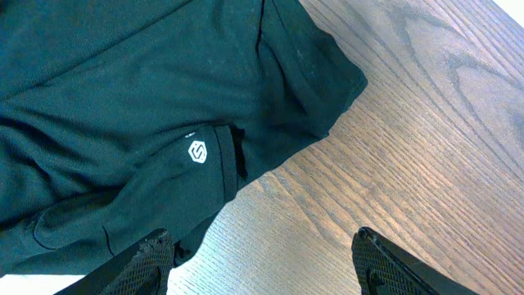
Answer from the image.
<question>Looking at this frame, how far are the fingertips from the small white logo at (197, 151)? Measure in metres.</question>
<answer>0.15 metres.</answer>
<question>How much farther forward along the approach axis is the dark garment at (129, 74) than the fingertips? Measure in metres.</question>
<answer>0.19 metres.</answer>
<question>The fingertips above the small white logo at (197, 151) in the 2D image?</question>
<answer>No.</answer>
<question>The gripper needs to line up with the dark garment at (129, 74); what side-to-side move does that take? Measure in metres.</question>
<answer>0.13 metres left.</answer>
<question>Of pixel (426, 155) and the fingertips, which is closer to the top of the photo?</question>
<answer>Pixel (426, 155).</answer>
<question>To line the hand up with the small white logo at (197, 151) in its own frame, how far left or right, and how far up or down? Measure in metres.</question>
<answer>0.06 metres left / 0.03 metres down.</answer>
